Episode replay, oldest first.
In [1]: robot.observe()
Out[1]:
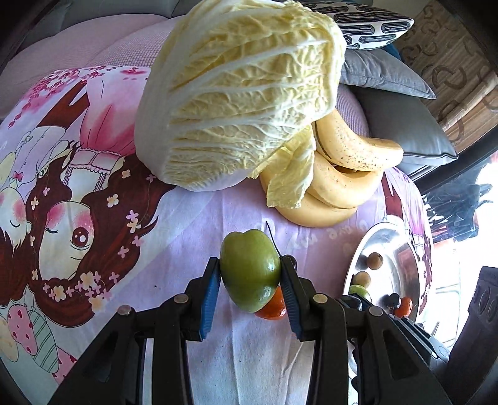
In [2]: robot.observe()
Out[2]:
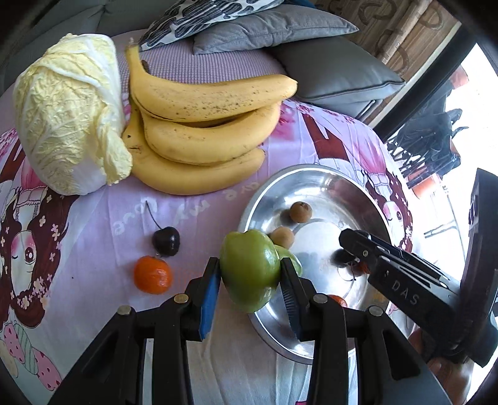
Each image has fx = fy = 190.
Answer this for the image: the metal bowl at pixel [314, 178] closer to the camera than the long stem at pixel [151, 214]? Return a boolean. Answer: False
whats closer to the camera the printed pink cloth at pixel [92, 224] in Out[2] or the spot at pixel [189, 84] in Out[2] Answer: I'd say the spot at pixel [189, 84] in Out[2].
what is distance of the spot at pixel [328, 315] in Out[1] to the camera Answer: About 66 mm.
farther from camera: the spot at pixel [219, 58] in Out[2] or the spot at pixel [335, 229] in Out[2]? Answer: The spot at pixel [219, 58] in Out[2].
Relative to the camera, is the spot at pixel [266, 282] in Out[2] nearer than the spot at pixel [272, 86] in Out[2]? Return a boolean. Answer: True
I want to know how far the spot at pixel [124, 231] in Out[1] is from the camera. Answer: Roughly 146 mm.
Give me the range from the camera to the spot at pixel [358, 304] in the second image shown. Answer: Maybe 208 mm.
